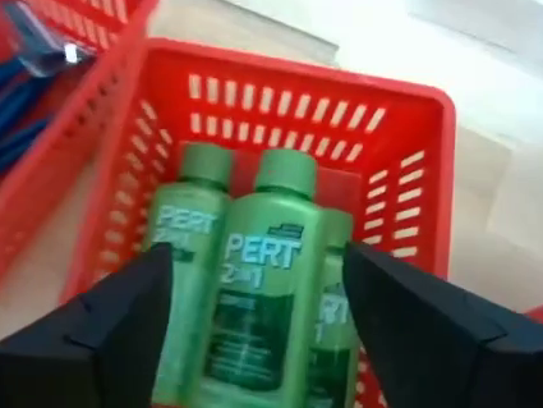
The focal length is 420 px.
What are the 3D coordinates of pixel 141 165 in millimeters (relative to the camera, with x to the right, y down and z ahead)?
(-49, -14, 152)

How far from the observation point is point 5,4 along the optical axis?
0.561ft

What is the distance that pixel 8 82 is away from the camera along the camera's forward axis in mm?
180

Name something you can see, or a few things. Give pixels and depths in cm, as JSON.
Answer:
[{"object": "red basket", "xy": [307, 74], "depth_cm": 14.7}]

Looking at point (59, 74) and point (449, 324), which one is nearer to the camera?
point (449, 324)

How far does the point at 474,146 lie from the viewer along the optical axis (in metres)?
0.211

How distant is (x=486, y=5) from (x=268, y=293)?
199 mm

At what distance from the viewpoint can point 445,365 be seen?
7.0cm

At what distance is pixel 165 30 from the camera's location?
0.682 ft

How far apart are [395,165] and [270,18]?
4.16 inches

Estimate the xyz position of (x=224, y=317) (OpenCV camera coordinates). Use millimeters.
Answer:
(-17, 40, 146)

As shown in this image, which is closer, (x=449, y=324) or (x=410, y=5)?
(x=449, y=324)

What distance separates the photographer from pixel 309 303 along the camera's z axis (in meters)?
0.151

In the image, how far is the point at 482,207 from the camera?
0.203 metres

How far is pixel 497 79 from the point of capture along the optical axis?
0.221 meters

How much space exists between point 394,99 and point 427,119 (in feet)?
0.045

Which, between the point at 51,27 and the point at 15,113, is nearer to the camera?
the point at 15,113

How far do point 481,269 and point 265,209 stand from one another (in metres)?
0.109
